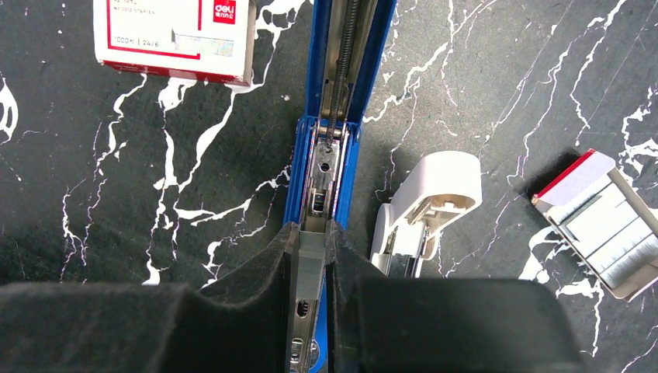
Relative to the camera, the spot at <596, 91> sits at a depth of 16.9 cm.
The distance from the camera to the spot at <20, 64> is 16.8 cm.
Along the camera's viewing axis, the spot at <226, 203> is 18.3 cm out.
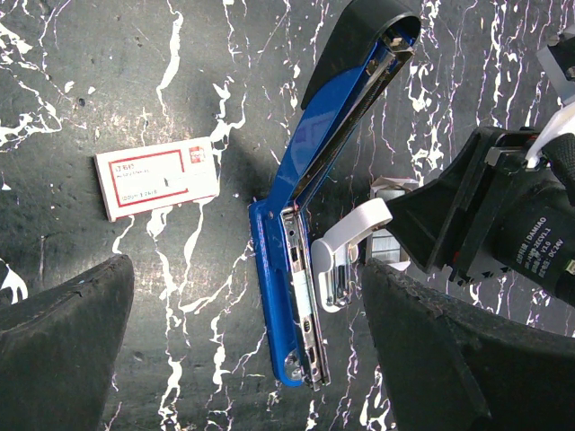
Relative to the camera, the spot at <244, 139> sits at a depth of 26.9 cm.
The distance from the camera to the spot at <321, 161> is 22.4 cm.
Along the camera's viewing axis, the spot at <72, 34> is 20.4 cm out.
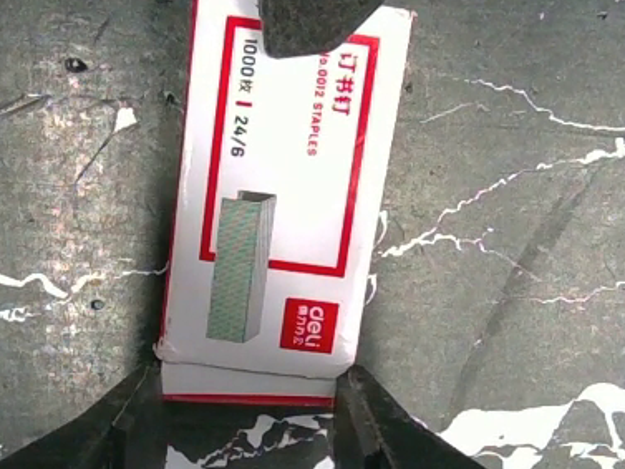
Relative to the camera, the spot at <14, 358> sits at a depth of 14.6 cm.
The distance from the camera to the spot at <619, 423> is 16.0 cm.
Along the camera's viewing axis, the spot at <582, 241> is 15.2 cm out.
